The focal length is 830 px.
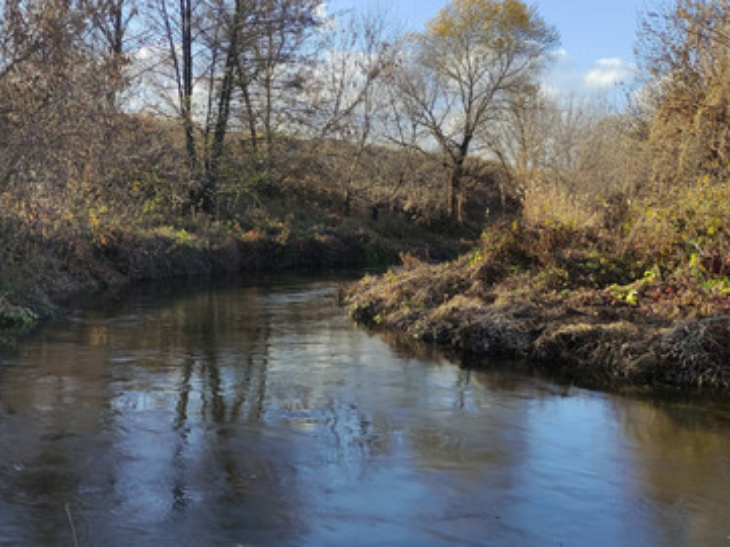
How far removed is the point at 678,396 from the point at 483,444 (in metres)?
3.28

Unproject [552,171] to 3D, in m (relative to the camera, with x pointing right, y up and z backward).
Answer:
(5.04, 2.76, -22.74)

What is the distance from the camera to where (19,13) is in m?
11.8

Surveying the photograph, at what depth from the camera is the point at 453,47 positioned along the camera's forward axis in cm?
3723

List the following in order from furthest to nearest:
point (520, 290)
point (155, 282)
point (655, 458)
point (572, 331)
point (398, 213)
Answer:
point (398, 213) → point (155, 282) → point (520, 290) → point (572, 331) → point (655, 458)

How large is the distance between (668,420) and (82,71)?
9768 mm

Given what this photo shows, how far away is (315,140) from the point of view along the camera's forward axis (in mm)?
32566

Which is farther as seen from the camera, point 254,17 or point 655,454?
point 254,17

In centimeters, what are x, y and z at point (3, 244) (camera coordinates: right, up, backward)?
(-638, 52, -1425)

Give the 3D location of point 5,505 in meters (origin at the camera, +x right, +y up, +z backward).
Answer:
(-2.60, -1.68, -5.85)

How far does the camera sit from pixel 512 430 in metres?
8.56

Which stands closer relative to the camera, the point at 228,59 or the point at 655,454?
the point at 655,454

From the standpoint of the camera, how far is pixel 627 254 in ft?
46.6

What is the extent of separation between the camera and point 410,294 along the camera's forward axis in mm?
15971

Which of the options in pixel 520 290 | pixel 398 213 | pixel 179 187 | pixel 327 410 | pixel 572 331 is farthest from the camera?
pixel 398 213

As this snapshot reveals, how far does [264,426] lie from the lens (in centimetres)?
832

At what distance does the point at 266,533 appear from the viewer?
5.65m

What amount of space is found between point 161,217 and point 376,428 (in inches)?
764

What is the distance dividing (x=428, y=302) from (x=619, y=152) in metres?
6.60

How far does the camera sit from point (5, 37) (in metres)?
11.6

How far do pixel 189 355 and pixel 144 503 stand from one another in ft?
20.0

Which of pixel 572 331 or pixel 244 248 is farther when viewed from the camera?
pixel 244 248

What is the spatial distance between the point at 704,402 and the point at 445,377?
311 centimetres
